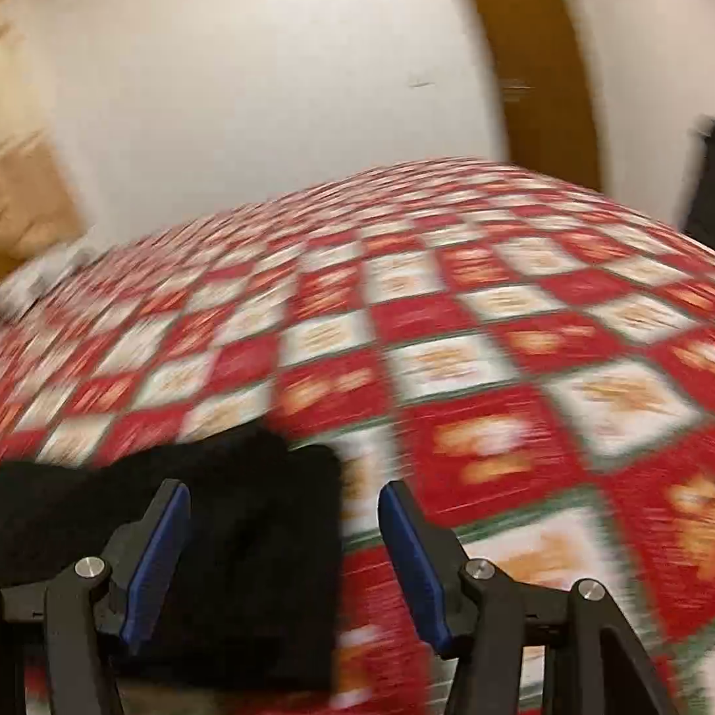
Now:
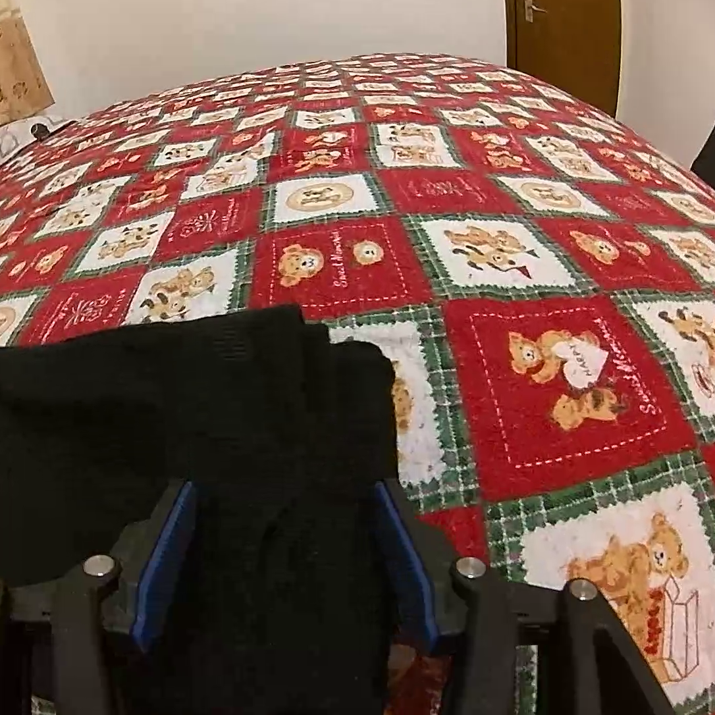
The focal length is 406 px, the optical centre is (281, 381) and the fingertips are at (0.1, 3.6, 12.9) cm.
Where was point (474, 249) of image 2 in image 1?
[432, 366]
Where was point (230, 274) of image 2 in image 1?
[254, 406]
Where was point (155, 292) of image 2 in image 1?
[202, 421]
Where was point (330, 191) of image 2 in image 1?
[328, 332]
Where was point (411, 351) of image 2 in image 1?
[371, 449]
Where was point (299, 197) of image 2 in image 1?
[306, 339]
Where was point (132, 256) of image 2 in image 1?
[183, 392]
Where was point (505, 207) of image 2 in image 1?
[466, 322]
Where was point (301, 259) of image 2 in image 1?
[305, 392]
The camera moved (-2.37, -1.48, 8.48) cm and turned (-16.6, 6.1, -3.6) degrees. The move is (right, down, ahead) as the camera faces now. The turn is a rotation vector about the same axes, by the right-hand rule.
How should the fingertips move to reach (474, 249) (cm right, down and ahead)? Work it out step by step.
In image 1: (432, 366)
Lens distortion: too large to triangulate
Estimated depth ~ 20.0 cm
Right of the camera ~ 10.8 cm
Down from the camera ~ -7.4 cm
From the fingertips = (right, down, depth) - fingertips = (10.8, -7.4, 20.0) - (0.1, 3.6, 12.9) = (10.7, -11.0, 7.1) cm
Between the fingers? no
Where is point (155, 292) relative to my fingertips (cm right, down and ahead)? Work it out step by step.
In image 1: (202, 421)
Lens distortion: small
With the camera's turn undone = (202, 421) rotated by (16.6, -6.1, 3.6) degrees = (155, 295)
Disparity in y = 295 - 292 = 3 px, too small to triangulate
Estimated depth ~ 25.2 cm
Right of the camera ~ -8.2 cm
Down from the camera ~ -5.8 cm
From the fingertips = (right, down, depth) - fingertips = (-8.2, -5.8, 25.2) - (0.1, 3.6, 12.9) = (-8.3, -9.4, 12.3) cm
Between the fingers? no
